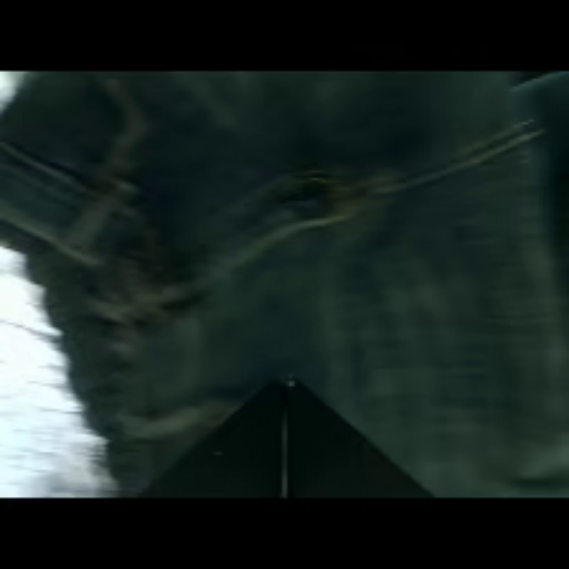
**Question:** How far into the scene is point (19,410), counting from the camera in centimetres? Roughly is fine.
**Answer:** 35

